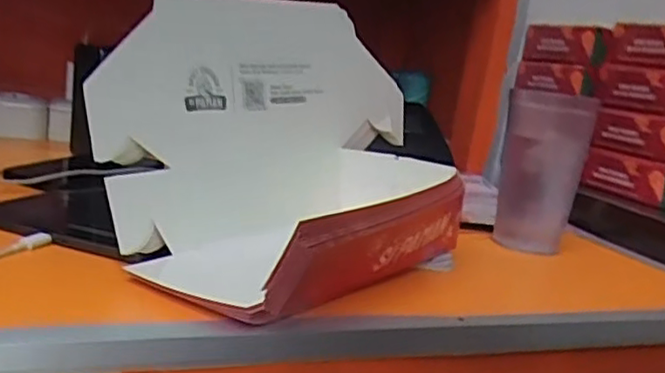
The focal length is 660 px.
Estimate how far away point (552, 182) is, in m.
0.613
